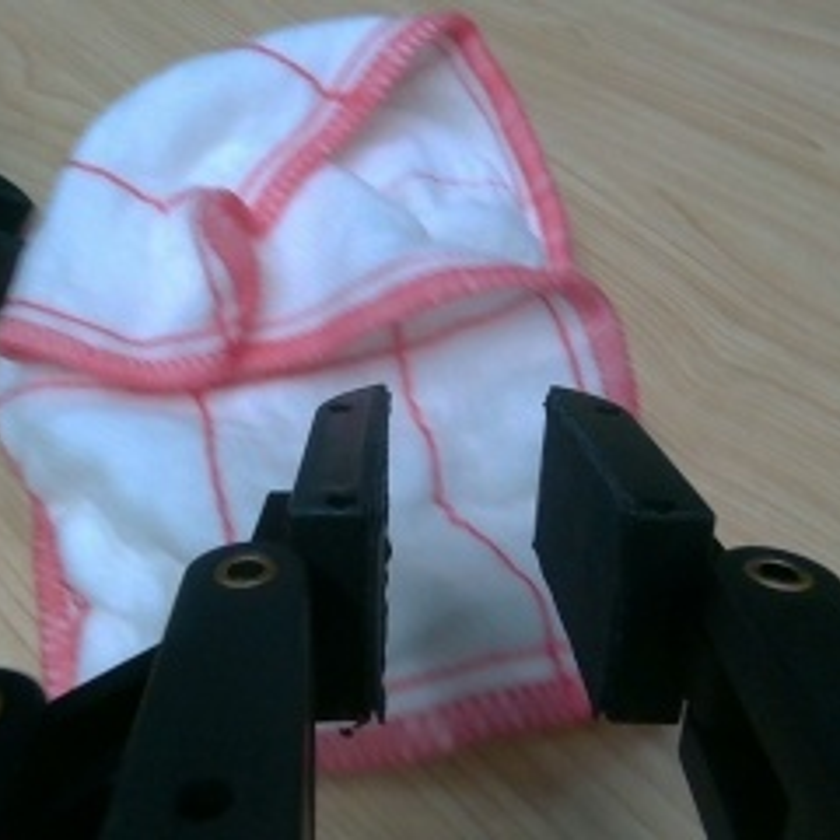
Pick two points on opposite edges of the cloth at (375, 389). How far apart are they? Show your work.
True size: about 12.4 cm
Endpoints: (17, 459), (622, 342)
Size in pixels = sqrt((622 - 17)^2 + (459 - 342)^2) = 616 px
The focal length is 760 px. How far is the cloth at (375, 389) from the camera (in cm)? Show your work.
Distance = focal length * true size / size in pixels = 760 * 12.4 / 616 = 15.3 cm
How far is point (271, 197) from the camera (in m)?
0.173
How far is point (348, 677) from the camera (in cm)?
7.8
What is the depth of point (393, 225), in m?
0.163
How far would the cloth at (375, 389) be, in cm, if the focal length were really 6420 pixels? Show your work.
Distance = focal length * true size / size in pixels = 6420 * 12.4 / 616 = 129.2 cm
